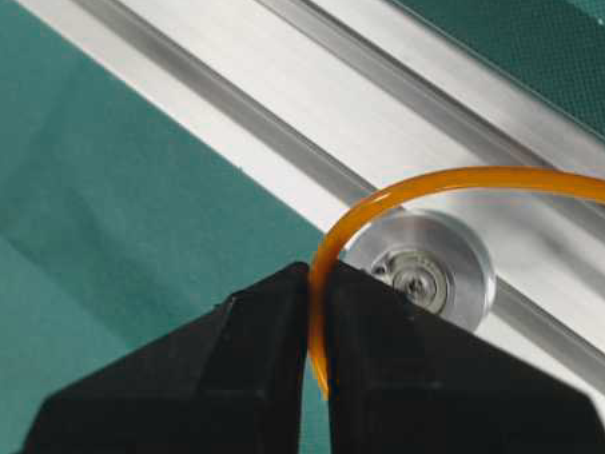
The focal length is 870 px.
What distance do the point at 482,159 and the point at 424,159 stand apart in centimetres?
1.5

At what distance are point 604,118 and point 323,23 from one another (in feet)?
0.248

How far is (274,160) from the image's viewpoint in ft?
0.751

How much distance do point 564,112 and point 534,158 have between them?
0.012 meters

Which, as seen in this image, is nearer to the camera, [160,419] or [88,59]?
[160,419]

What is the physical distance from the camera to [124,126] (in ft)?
0.904

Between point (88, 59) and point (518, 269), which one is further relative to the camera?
point (88, 59)

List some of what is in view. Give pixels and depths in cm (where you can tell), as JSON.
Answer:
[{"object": "rubber", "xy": [452, 183]}, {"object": "silver pulley wheel", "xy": [425, 271], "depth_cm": 17.8}]

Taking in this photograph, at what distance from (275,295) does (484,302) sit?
0.205 feet

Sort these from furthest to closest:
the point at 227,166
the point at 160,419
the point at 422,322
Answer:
1. the point at 227,166
2. the point at 422,322
3. the point at 160,419

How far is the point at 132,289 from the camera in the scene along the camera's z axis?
0.938ft

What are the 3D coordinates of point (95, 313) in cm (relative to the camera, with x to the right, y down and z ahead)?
(-7.0, 2.9, 29.3)

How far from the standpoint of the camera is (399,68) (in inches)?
8.59

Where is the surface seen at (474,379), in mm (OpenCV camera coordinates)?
(18, 16, 89)

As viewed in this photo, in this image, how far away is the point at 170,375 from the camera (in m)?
0.090

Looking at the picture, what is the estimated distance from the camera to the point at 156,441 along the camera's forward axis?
7.6 cm

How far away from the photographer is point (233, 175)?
0.264m

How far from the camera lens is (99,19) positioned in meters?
0.245
